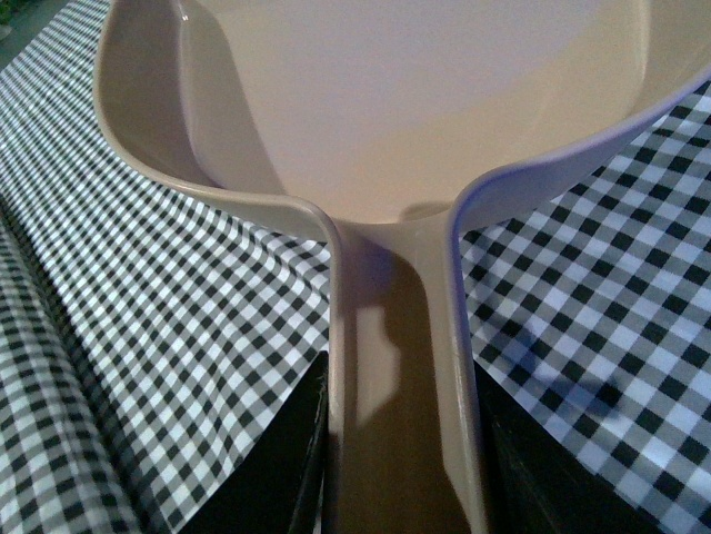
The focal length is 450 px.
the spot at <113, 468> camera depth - 0.335 m.
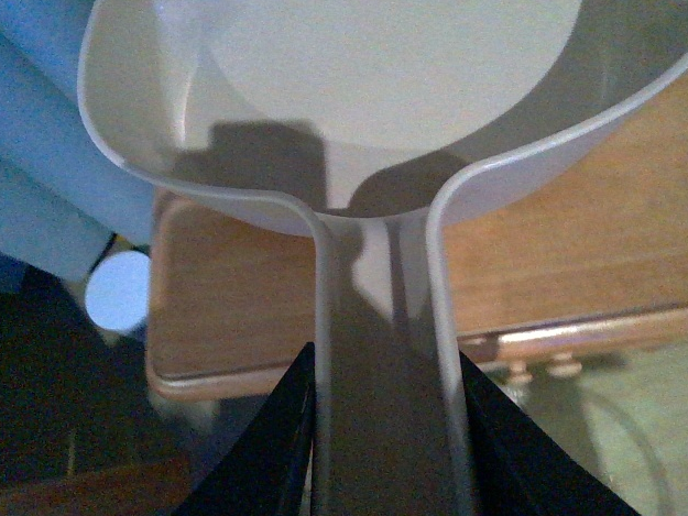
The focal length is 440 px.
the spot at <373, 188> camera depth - 0.176 m.
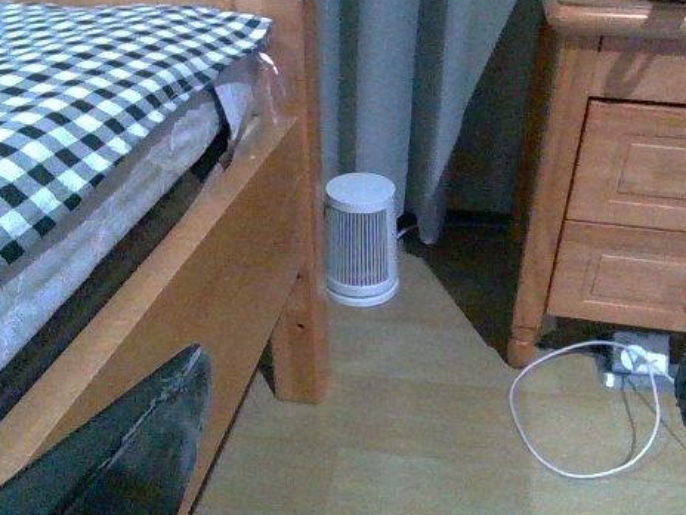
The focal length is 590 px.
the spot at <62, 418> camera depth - 0.266 m.
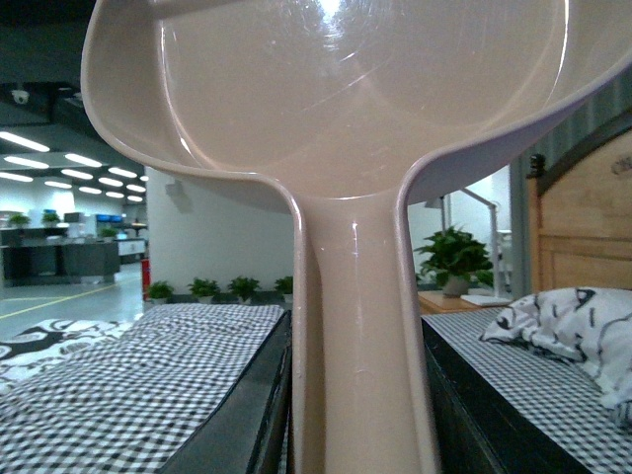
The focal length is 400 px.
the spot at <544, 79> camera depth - 0.157 m.
